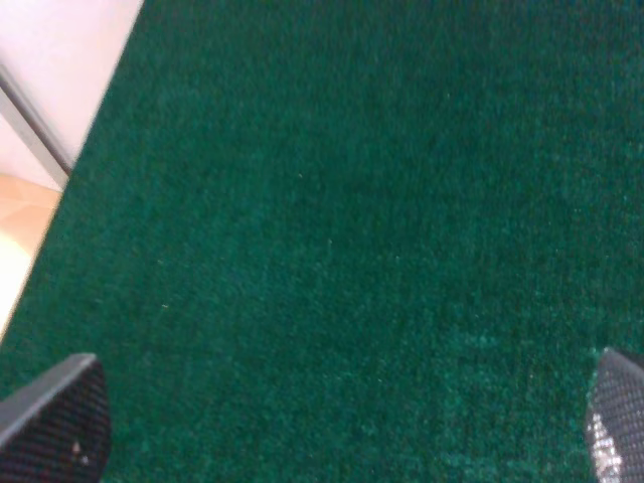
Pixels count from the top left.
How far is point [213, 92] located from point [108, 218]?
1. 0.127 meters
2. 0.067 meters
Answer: 1
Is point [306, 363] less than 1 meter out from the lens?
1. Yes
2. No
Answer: 1
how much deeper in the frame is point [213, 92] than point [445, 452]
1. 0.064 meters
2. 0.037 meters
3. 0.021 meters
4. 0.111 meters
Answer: 4
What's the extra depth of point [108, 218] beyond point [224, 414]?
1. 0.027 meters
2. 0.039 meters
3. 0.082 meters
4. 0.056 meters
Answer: 4
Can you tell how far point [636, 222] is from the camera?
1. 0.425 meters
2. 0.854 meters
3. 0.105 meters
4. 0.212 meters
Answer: 1
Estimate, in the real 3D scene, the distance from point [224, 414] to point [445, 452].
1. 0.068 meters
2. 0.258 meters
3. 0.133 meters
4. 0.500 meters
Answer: 3
